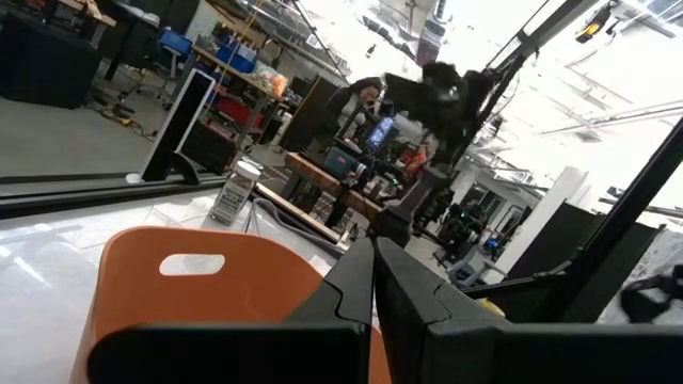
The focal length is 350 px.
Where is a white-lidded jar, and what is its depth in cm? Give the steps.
Pixel: (231, 201)
Edge pixels: (223, 186), (246, 199)
Size in the image = √((246 − 223)² + (199 − 186)²) = 26 px
Actual size ≈ 4.8 cm
Depth = focal length × actual size / size in the image = 350 × 4.8 / 26 = 64.6 cm
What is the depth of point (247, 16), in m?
4.708
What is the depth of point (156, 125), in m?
3.795
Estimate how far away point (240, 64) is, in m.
4.365
